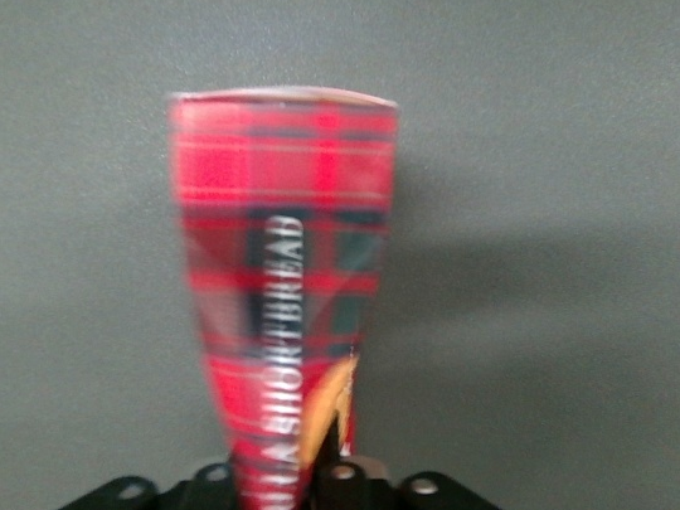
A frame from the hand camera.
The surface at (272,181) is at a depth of 5.1in.
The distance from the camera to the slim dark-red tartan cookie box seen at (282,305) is 5.0in.
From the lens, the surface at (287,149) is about 5.1in away.
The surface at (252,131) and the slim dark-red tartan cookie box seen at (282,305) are 1.8in apart.
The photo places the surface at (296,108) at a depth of 5.1in.
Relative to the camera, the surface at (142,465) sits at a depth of 9.4in.
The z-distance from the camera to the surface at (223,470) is 4.6in.
